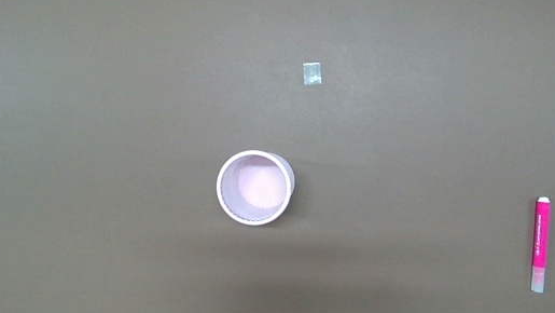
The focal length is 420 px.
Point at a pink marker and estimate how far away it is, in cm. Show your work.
Position in the image: (543, 207)
Edges: (537, 292), (544, 197)
Apparent span = √((544 − 537)² + (292 − 197)²) = 95 px
Real span ≈ 13.3 cm
Depth = focal length × real span / apparent span = 420 × 13.3 / 95 = 58.8 cm
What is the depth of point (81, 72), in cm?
58.8
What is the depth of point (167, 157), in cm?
59.1
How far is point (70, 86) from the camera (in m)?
0.59
